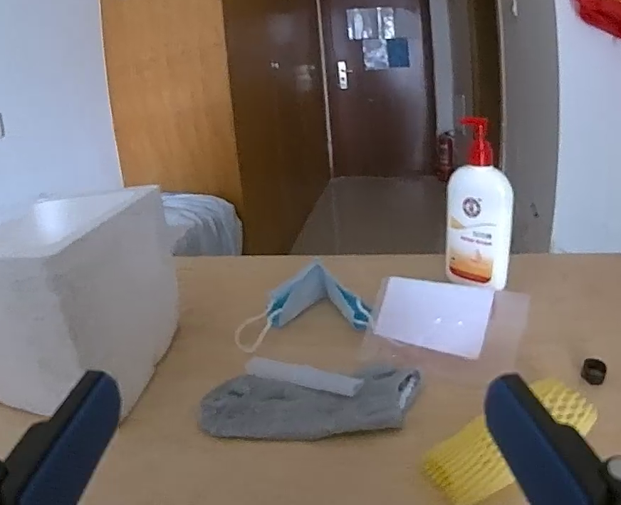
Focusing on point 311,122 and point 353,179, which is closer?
point 311,122

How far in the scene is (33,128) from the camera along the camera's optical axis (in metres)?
1.288

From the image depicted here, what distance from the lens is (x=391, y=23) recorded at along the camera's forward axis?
3.582 m

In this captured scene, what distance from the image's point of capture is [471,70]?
2.755m

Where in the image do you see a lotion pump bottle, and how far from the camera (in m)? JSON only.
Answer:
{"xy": [478, 222], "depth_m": 0.452}

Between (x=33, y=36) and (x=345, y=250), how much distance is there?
78.35 inches

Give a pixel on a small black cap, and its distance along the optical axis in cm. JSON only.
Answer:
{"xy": [592, 371], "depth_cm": 31.4}

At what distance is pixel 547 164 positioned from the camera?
5.035 feet

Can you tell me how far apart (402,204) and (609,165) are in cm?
200.1

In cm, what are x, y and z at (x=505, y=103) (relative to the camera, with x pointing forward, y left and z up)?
(204.9, -103.1, 78.1)

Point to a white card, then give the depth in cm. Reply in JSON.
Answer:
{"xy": [437, 317], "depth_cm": 37.0}

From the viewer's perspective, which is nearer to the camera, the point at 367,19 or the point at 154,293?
the point at 154,293

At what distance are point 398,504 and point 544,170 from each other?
168.7 cm

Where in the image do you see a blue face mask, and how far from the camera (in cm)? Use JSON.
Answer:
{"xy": [307, 297], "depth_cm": 48.2}

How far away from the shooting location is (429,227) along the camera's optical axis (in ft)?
9.216

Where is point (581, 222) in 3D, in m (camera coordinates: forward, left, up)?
(1.480, -1.068, 0.118)

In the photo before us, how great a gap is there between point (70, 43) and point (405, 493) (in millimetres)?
1850

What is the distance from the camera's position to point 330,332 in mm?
440

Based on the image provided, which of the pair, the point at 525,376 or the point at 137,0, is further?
the point at 137,0

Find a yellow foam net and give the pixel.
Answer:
[478, 461]

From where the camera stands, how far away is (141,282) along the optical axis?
0.372 m

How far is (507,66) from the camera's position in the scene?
1924 mm

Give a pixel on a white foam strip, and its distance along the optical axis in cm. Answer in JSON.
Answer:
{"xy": [301, 376], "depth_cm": 36.1}
